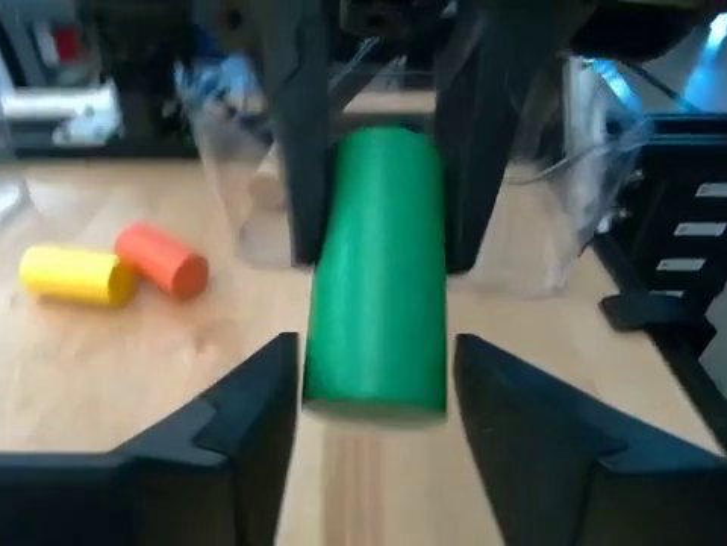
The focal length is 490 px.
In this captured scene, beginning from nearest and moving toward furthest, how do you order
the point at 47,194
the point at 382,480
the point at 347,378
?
the point at 347,378 < the point at 382,480 < the point at 47,194

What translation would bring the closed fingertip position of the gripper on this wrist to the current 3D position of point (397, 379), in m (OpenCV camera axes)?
(0.003, -0.001, -0.024)

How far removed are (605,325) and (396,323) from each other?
9.91 inches

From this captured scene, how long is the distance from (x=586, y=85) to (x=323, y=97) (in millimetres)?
355

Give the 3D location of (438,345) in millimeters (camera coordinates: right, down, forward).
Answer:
(14, 14, 94)

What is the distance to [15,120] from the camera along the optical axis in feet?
1.594

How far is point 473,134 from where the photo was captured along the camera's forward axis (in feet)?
0.353

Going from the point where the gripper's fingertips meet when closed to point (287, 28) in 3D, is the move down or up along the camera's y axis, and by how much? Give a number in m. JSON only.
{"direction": "up", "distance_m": 0.071}

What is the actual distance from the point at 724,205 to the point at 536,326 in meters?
0.328

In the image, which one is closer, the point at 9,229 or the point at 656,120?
the point at 9,229

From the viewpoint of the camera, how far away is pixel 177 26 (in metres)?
0.399

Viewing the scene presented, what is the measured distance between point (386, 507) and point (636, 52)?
0.192 m

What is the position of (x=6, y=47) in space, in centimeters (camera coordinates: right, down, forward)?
(-147.4, -93.0, 191.9)

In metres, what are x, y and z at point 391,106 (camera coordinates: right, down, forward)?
(0.026, -0.160, 0.476)

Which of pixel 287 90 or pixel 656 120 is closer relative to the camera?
pixel 287 90

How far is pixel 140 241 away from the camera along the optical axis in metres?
0.303

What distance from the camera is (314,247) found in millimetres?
104

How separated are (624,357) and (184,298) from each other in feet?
0.850

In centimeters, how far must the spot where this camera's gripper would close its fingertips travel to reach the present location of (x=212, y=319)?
20.6

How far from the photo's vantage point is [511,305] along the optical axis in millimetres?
311

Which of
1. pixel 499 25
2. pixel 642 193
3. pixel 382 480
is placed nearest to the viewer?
pixel 499 25

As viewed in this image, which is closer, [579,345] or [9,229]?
[579,345]

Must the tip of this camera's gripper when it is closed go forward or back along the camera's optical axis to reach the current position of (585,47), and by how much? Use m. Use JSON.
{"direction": "forward", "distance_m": 0.048}

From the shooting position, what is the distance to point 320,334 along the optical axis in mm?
93

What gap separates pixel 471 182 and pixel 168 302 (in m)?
0.246

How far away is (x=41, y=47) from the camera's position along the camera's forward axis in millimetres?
1981

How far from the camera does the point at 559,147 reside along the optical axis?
42.4 cm
